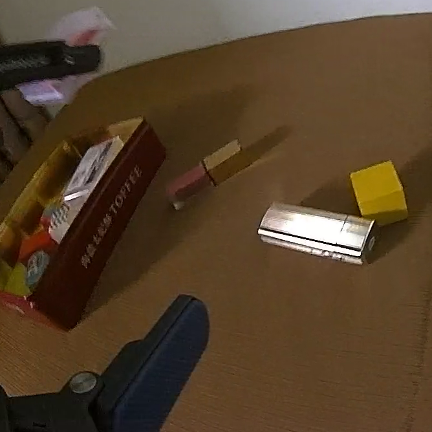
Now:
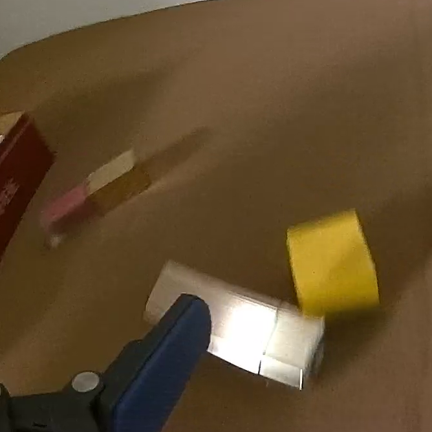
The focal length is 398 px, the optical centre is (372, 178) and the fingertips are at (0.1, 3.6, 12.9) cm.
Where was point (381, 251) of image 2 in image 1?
[409, 185]
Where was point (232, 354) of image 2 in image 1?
[316, 248]
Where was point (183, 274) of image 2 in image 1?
[282, 209]
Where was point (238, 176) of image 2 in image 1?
[315, 151]
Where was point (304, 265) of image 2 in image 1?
[360, 187]
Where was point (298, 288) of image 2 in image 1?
[359, 204]
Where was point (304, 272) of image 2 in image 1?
[360, 191]
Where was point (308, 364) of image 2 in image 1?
[364, 248]
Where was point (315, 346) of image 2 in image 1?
[367, 236]
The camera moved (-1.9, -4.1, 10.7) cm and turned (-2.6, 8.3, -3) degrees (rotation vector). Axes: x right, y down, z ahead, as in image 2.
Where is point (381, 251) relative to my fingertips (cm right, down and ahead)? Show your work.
In image 1: (409, 185)
Lens distortion: small
With the camera's turn undone = (409, 185) rotated by (2.6, -8.3, 3) degrees = (351, 167)
Parallax in y = 167 − 251 = -84 px
Pixels from centre = 167 − 178 = -11 px
Depth = (focal length × move down − pixels from centre × move ahead) / parallax = (398 × (-4.1) − (-11) × 10.7) / (-84) = (-1631.8 − (-117.7)) / (-84) = -1514.1 / (-84) = 18.0 cm
Right of the camera = (x − centre x) × depth / focal length = (381 − 372) × 18.0 / 398 = 0.4 cm
Down from the camera = (y − centre y) × depth / focal length = (251 − 178) × 18.0 / 398 = 3.3 cm
Offset = (right, down, depth) − fingertips = (0.4, 3.3, 18.0) − (0.1, 3.6, 12.9) = (0.3, -0.3, 5.1) cm
Between the fingers? no
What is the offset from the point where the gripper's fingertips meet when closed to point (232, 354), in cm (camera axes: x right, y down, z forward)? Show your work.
In image 1: (316, 248)
Lens distortion: too large to triangulate
Estimated depth ≈ 14.0 cm
Right of the camera ≈ -5.6 cm
Down from the camera ≈ 7.0 cm
Offset = (right, down, depth) − fingertips = (-5.6, 7.0, 14.0) − (0.1, 3.6, 12.9) = (-5.7, 3.4, 1.1) cm
Between the fingers? no
